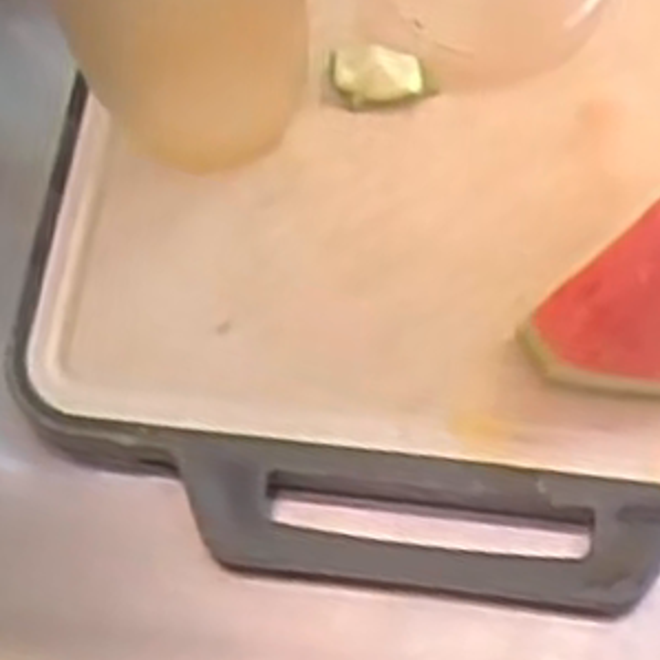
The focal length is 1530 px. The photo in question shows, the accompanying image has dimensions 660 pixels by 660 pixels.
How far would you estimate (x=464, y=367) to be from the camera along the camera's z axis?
0.53 metres

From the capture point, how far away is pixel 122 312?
543 mm

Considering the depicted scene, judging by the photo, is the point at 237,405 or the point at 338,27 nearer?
the point at 237,405

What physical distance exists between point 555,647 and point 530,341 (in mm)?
104

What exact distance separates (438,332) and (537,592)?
0.10m

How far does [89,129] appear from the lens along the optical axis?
55.9 cm

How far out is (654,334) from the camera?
0.48m

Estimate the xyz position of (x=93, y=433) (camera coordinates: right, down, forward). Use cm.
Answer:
(-8.1, 3.6, 53.0)

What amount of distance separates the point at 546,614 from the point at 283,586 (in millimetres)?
91

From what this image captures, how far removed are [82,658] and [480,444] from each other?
15.4 cm

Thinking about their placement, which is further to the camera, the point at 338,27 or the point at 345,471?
the point at 338,27

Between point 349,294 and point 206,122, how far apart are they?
7.8 cm

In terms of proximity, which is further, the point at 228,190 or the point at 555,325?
the point at 228,190

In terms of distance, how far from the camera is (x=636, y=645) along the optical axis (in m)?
0.51

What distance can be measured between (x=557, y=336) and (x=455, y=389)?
4.7 cm

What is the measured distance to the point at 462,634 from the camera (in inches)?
20.29

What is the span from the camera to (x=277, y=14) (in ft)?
1.65

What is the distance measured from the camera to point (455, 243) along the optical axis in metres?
0.55

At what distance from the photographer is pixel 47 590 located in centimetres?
54.5

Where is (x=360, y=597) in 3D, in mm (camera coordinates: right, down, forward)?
(11, 91, 524)

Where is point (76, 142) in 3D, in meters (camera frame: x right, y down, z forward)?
(-0.093, -0.069, 0.568)
